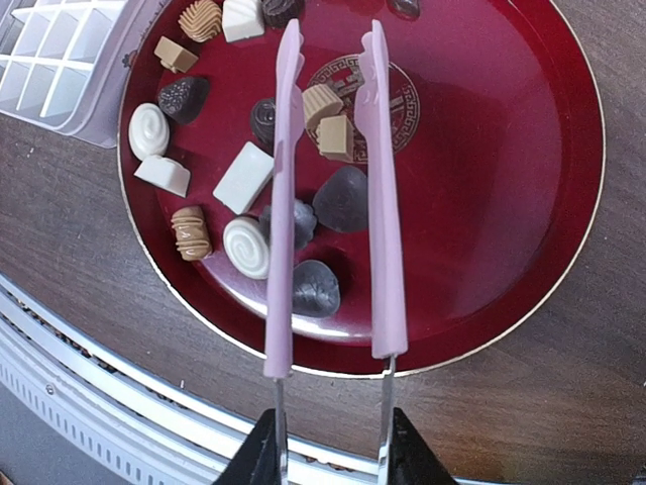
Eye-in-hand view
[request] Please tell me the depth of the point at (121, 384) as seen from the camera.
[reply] 217 mm
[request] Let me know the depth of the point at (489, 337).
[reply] 166 mm
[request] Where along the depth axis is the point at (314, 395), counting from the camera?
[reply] 203 mm
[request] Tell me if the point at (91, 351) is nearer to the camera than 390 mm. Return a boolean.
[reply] true
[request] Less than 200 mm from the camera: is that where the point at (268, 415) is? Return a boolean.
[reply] true
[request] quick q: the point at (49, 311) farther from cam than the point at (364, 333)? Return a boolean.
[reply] true
